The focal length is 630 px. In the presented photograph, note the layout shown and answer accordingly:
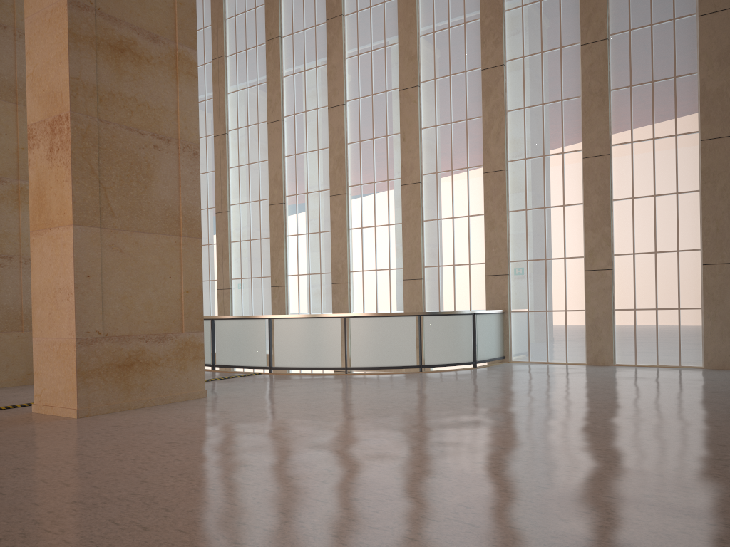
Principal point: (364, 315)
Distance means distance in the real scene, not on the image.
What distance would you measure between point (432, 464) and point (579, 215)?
47.6ft

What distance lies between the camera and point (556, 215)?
2027 centimetres

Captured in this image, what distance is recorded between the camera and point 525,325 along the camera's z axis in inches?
823

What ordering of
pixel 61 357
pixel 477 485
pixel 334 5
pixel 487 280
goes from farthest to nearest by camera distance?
1. pixel 334 5
2. pixel 487 280
3. pixel 61 357
4. pixel 477 485

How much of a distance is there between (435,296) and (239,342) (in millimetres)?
7344

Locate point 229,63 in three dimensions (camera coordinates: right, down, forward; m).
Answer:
(-6.12, -11.35, 28.41)

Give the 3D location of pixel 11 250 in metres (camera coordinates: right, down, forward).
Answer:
(-9.54, -1.74, 17.03)

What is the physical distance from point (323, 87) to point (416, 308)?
9.93 m

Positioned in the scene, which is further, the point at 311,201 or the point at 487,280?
the point at 311,201

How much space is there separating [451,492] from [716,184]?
15339mm

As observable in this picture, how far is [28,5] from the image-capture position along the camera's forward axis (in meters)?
12.2

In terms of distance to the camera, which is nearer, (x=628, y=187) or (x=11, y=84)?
(x=11, y=84)

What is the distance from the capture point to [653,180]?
18.6 meters

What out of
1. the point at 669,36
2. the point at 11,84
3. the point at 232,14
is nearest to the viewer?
the point at 11,84

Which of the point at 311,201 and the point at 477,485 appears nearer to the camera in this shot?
the point at 477,485

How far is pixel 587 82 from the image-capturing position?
1951 centimetres

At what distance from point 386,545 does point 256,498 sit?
1.83m

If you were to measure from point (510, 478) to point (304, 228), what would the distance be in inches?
805

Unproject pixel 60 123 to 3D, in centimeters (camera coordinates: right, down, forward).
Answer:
(-559, -352, 1161)

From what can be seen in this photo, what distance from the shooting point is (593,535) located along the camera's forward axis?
510cm

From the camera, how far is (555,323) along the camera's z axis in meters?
20.3

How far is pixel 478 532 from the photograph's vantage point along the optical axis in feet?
17.1

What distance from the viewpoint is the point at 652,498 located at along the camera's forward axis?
6044mm
